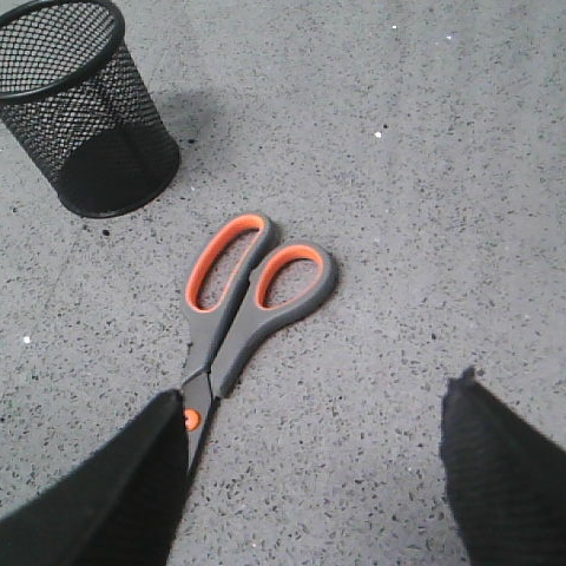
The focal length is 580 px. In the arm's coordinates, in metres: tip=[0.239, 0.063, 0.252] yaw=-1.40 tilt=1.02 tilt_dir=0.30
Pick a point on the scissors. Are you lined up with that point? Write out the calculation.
Scissors: pixel (228, 329)
Spot straight below the gripper: (394, 562)
Gap right in the picture ≈ -0.071 m
Gap up in the picture ≈ 0.108 m
Picture right, in the arm's axes = (cos(yaw), sin(yaw)) = (cos(-1.40), sin(-1.40)) = (0.170, -0.985)
Picture up, in the arm's axes = (-sin(yaw), cos(yaw)) = (0.985, 0.170)
Move = gap right × picture right + gap up × picture up = -0.071 × (0.170, -0.985) + 0.108 × (0.985, 0.170) = (0.094, 0.088) m
New position = tip + move = (0.239, 0.063) + (0.094, 0.088) = (0.333, 0.151) m
Distance to move = √(0.094² + 0.088²) = 0.129 m
Lined up (within 0.02 m)? 0.129 ≥ 0.02, so no
